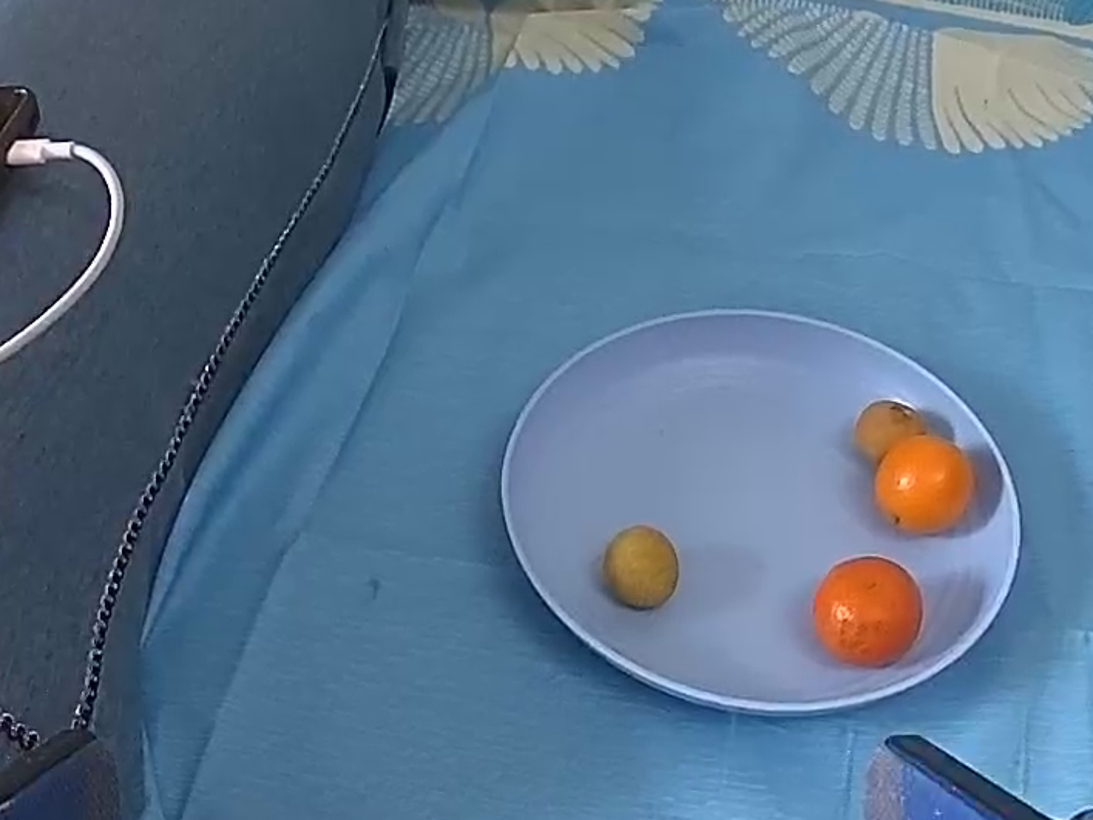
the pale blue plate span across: 19.9cm.
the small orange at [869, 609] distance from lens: 37.7cm.
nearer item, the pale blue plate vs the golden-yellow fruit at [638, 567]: The golden-yellow fruit.
